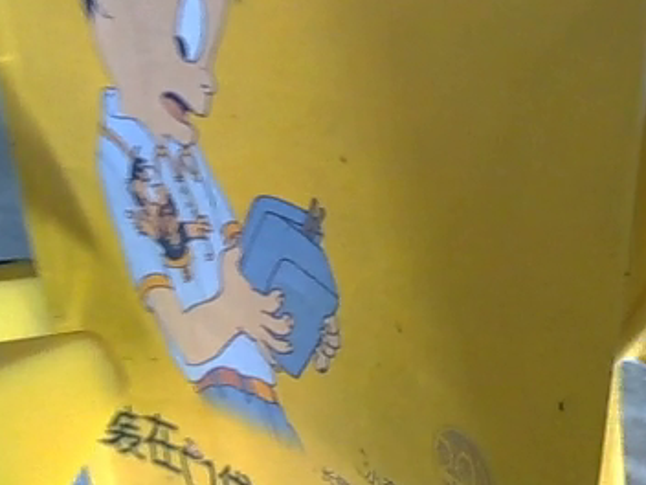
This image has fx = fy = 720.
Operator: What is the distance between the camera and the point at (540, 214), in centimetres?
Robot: 6.8 centimetres
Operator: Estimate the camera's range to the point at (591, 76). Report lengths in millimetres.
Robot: 61 millimetres
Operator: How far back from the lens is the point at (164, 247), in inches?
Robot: 5.1 inches
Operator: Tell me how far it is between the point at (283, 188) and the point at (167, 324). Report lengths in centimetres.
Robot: 5.3 centimetres
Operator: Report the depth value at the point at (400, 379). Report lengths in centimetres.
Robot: 8.9 centimetres
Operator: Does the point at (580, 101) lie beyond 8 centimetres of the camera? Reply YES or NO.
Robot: NO
